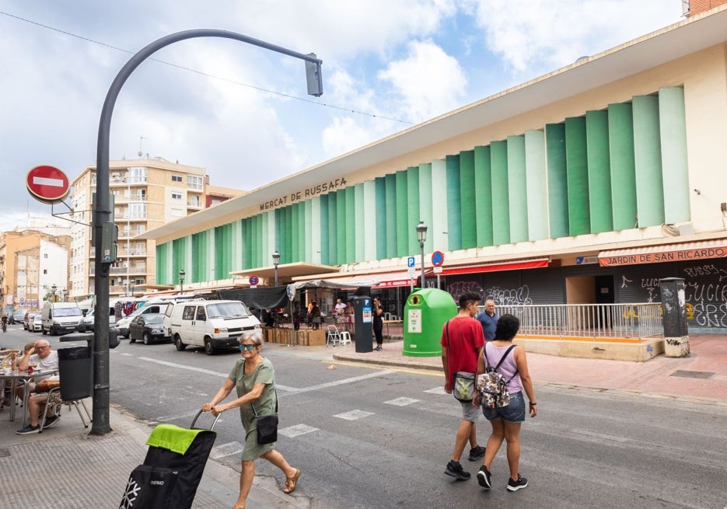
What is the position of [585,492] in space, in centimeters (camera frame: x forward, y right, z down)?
(451, 202, 216)

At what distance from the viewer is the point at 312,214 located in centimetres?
3405

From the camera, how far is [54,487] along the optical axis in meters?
4.82

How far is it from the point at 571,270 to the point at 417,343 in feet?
33.2

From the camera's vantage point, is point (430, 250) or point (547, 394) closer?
point (547, 394)

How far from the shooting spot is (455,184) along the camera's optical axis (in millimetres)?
24911

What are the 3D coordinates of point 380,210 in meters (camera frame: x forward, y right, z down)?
(28.89, 0.98, -2.57)

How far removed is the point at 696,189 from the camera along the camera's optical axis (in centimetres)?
1684

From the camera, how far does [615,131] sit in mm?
19145

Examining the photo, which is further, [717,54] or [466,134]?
[466,134]

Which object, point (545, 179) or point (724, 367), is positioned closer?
point (724, 367)

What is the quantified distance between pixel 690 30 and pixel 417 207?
13.8 metres

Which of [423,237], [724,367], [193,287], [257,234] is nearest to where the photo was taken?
[724,367]

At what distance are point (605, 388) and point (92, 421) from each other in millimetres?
8579

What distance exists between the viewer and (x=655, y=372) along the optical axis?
10524mm

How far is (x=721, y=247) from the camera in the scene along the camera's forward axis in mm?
15367

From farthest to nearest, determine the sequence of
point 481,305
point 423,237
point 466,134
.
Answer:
point 466,134 → point 481,305 → point 423,237

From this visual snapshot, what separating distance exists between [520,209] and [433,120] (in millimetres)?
5901

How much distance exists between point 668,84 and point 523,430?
16.8 meters

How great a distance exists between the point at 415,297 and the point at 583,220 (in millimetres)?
9918

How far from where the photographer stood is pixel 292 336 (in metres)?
19.9

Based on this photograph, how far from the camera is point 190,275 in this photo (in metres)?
49.0

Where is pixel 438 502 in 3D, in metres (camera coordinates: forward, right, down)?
(4.37, 0.66, 2.20)
